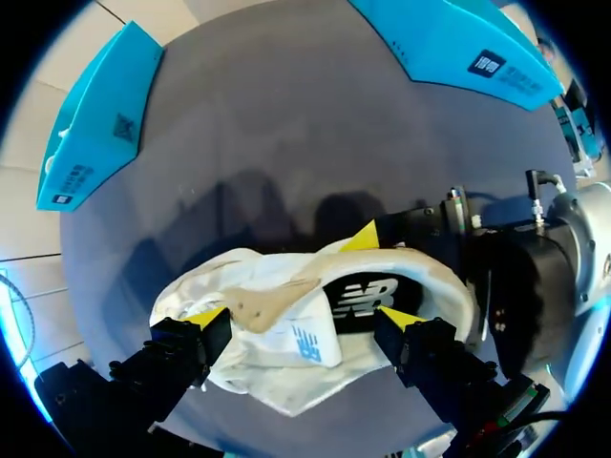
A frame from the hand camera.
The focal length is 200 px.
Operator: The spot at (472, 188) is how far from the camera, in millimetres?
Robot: About 174mm
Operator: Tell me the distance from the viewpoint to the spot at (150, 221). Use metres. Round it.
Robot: About 0.22m
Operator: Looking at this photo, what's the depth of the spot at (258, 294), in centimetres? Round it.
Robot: About 11cm
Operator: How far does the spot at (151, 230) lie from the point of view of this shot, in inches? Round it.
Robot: About 8in
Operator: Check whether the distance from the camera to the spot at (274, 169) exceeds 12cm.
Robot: Yes
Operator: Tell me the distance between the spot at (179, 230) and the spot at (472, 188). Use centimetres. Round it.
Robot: About 35cm
